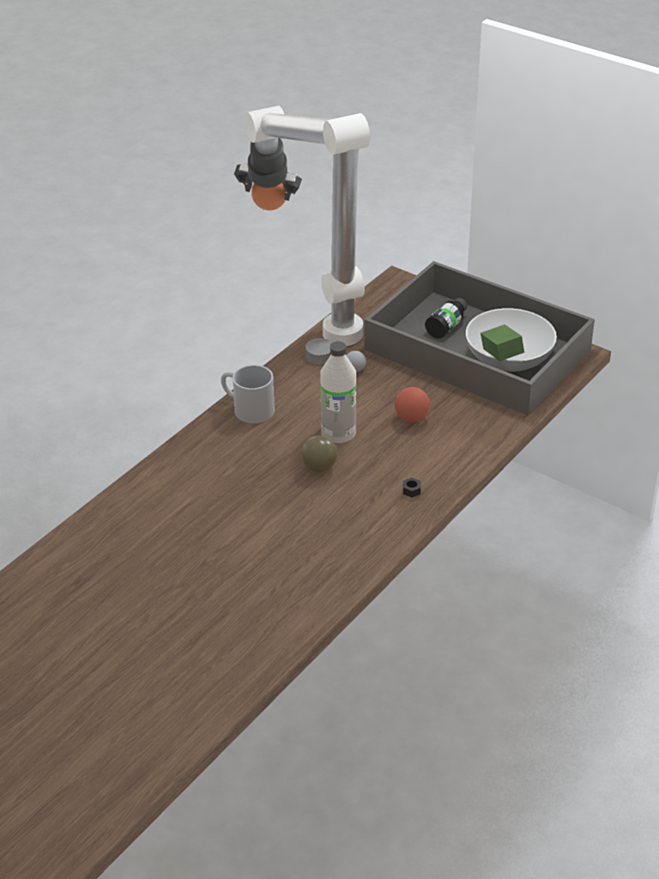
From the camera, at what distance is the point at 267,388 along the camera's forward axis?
2832 millimetres

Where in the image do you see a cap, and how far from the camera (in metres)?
[317,351], 3.008 metres

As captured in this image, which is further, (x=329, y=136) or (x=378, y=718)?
(x=378, y=718)

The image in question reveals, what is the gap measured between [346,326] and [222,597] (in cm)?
75.8

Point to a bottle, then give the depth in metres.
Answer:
(445,318), 3.051 metres

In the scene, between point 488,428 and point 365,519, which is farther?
point 488,428

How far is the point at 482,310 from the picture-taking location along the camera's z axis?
3.149m

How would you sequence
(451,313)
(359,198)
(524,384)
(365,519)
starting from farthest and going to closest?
(359,198), (451,313), (524,384), (365,519)

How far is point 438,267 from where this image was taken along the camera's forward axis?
124.25 inches

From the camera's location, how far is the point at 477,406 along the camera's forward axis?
2.904 meters

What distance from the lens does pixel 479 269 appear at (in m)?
3.612

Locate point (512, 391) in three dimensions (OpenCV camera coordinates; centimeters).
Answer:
(35.1, -9.1, 287.1)

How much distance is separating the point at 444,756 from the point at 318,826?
0.316 m

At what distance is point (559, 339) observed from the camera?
3.067 metres

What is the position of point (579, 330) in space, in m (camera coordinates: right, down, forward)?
(0.495, -0.215, 2.966)

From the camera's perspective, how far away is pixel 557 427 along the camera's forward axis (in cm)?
373.1

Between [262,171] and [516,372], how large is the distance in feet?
2.303

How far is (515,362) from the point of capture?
2.918 metres

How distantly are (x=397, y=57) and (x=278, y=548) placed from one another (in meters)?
3.548
